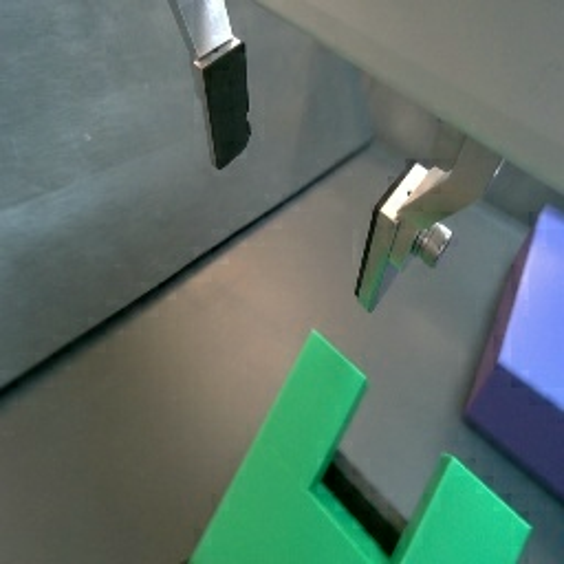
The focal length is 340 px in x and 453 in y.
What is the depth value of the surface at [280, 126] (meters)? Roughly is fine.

Roughly 0.42 m.

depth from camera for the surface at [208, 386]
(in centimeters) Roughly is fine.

Roughly 25 cm.

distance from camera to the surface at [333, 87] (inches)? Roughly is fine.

Roughly 20 in.

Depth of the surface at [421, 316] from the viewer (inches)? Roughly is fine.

Roughly 13 in.

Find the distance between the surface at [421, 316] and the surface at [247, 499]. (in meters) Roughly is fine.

Roughly 0.24 m.

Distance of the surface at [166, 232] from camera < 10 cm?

No.

